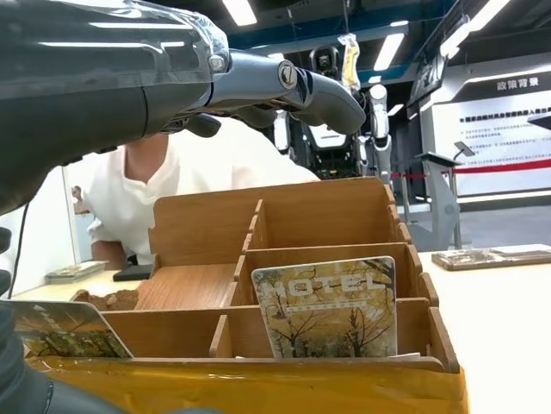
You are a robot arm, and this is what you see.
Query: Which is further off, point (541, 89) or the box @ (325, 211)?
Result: Point (541, 89).
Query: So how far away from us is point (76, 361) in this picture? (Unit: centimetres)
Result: Approx. 17.3 cm.
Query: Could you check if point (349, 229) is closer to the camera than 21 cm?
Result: No.
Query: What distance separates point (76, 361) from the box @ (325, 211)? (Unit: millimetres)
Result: Approx. 195 mm.
